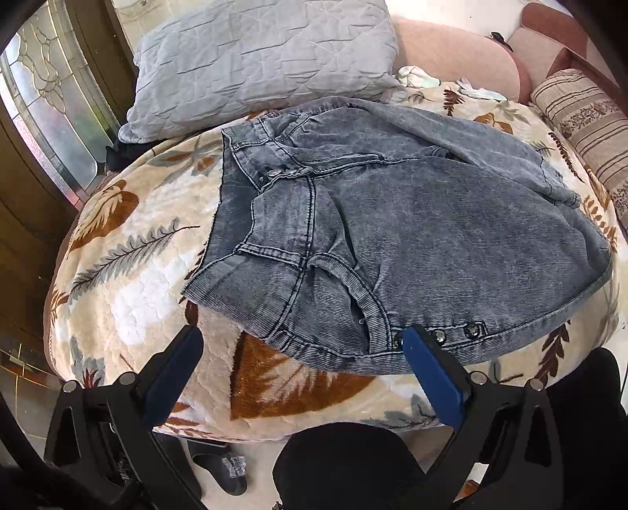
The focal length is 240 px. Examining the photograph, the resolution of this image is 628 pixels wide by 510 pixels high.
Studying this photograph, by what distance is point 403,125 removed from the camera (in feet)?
0.971

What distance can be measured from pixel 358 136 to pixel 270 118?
0.488ft

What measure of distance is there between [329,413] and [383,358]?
6.8 cm

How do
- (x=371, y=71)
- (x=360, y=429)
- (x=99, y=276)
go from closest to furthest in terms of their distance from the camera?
(x=360, y=429)
(x=99, y=276)
(x=371, y=71)

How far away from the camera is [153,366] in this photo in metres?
0.071

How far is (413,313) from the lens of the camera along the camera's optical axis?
16.6 cm

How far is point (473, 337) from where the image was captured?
148mm

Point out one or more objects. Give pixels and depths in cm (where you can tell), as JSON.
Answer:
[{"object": "grey quilted pillow", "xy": [259, 63], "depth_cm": 33.5}, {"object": "slipper", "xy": [224, 467]}, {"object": "glass door", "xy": [43, 118]}, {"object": "leaf-patterned blanket", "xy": [130, 267], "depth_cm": 25.0}]

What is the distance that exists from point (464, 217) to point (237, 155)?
292mm

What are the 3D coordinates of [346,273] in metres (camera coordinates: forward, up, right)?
(0.181, -0.012, 0.034)

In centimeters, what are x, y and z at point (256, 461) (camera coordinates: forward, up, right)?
(42.4, -49.9, -11.2)

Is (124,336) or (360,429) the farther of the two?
(124,336)

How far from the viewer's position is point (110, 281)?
242 mm

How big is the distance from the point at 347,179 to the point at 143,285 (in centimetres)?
25.9

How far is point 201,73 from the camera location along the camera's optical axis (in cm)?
33.5

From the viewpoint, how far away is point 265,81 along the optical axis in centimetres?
35.0

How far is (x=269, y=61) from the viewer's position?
0.334 metres

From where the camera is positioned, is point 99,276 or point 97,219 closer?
point 99,276
